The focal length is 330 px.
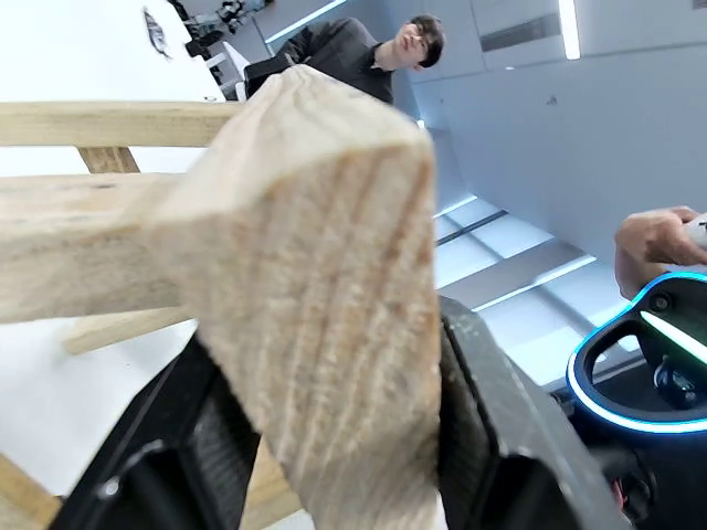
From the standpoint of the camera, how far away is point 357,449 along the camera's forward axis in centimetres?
6.1

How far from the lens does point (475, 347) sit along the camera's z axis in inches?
2.44

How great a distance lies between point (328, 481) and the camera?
2.52 inches

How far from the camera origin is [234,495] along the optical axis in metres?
0.061

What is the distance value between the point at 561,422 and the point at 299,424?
43mm

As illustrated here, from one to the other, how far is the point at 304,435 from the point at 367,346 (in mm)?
21

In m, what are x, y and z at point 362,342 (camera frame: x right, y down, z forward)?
(0.001, 0.010, 0.056)

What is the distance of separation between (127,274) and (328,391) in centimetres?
4.3

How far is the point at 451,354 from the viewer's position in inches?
2.43

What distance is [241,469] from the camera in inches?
2.51

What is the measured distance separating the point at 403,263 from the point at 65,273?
6.1 centimetres

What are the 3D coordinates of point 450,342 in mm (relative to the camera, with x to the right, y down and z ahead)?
(18, 11, 64)

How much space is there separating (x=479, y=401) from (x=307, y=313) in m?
0.031

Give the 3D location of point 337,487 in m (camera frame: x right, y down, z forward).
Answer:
(-0.003, 0.039, 0.065)

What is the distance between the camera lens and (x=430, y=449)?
0.062 m

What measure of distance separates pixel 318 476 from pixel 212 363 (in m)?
0.029

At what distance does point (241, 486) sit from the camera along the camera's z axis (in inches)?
2.50

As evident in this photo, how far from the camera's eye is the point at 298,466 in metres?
0.062
